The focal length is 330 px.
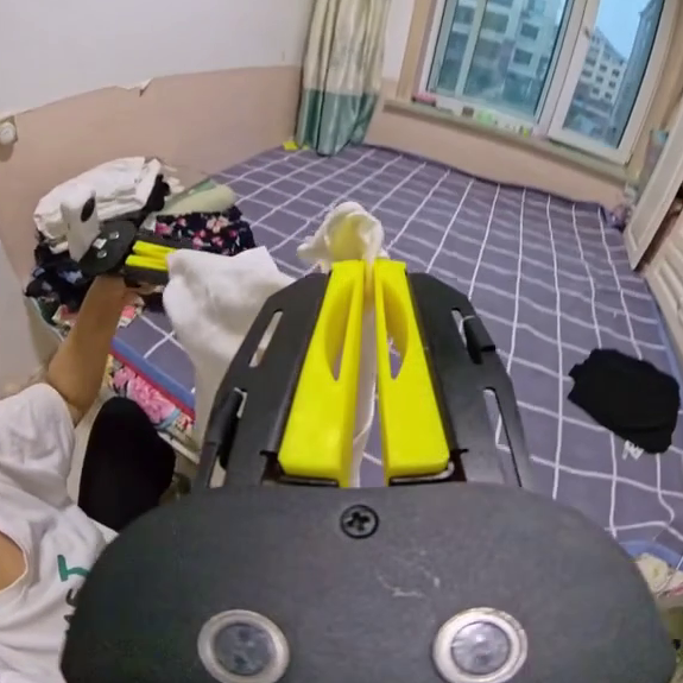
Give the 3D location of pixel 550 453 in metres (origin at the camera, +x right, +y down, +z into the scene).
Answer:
(0.827, 0.498, 1.180)

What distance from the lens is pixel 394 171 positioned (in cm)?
287.6

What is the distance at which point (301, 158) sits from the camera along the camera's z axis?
9.551 feet

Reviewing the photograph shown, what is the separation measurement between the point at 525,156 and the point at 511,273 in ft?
5.143

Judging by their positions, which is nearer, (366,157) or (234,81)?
(234,81)

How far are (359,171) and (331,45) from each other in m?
1.289

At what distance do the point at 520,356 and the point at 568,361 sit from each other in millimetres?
283

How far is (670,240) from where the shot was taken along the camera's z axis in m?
1.555

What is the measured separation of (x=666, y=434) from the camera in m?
1.102

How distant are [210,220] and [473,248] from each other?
167.0 cm

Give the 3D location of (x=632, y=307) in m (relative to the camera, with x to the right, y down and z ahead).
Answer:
(1.973, -0.133, 1.724)

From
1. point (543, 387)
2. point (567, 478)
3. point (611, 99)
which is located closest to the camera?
point (567, 478)

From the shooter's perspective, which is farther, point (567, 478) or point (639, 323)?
point (639, 323)

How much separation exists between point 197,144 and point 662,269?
147.13 inches

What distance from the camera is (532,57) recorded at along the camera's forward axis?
2.033 meters

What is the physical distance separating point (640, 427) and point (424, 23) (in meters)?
3.624

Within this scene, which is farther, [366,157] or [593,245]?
[366,157]

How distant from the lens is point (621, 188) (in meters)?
2.206

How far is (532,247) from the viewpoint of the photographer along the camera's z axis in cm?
215.9

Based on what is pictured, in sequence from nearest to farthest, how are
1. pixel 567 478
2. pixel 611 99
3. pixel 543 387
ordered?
1. pixel 567 478
2. pixel 543 387
3. pixel 611 99

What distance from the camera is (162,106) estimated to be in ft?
5.884

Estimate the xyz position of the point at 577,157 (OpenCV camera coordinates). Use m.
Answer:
(2.196, -1.629, 2.254)

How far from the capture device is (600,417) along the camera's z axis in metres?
1.242
